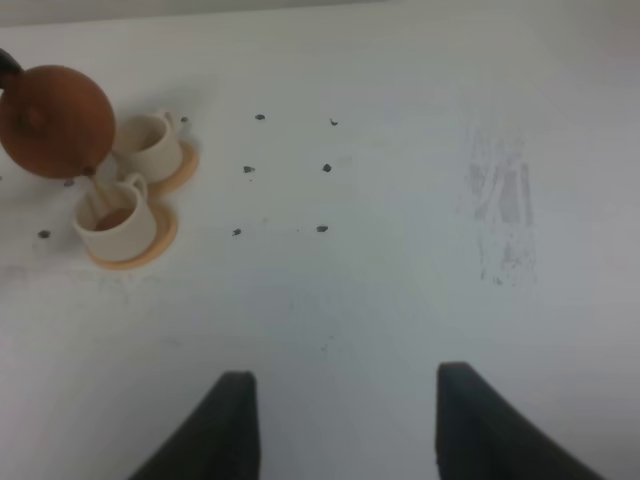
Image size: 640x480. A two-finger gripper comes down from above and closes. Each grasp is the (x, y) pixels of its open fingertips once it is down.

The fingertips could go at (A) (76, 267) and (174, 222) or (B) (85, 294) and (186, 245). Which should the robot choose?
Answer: A

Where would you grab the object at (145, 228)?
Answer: [[74, 251], [166, 204]]

